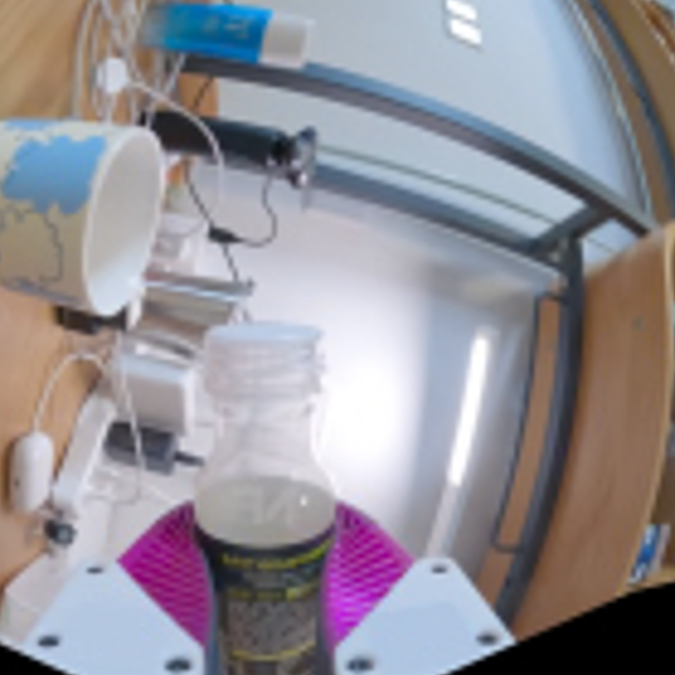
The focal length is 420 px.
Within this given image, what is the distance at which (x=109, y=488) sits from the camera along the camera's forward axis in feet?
1.318

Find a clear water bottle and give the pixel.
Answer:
(264, 517)

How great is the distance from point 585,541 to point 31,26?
591 millimetres

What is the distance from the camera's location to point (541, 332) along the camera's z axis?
21.15 inches

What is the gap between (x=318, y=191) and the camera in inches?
21.12

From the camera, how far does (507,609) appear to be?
1.262ft

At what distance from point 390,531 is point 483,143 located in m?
0.455

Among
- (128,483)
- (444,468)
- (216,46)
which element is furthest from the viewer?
(444,468)

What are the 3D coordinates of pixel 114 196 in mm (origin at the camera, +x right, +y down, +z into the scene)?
(-109, -71, 183)

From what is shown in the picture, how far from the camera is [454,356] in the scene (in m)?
0.551

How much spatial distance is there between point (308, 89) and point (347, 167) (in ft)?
0.681

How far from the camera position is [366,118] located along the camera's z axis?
0.594m

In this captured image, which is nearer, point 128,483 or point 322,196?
point 128,483

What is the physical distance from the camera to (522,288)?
59.6cm

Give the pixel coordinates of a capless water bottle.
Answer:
[269, 551]

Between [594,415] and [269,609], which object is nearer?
[269,609]

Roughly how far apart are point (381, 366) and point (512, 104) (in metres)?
0.569

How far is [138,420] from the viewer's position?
365mm

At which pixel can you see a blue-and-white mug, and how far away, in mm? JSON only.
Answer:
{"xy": [50, 206], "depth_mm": 115}

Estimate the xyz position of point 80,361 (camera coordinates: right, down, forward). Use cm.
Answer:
(-21.8, 2.2, 31.5)
